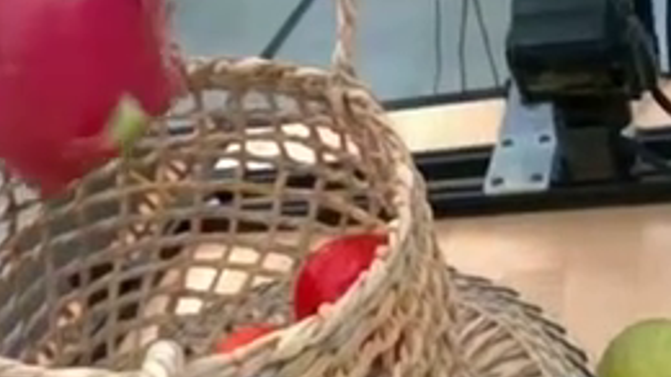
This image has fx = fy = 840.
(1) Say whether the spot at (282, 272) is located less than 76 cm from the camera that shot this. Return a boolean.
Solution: true
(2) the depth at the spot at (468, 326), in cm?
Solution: around 55.2 cm
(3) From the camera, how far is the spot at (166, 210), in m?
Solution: around 0.570 m
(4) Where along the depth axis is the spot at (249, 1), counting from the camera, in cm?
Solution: around 374.2 cm
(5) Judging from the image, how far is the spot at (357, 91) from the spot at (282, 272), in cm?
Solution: around 18.2 cm
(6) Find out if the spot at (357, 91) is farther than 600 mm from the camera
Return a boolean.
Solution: false
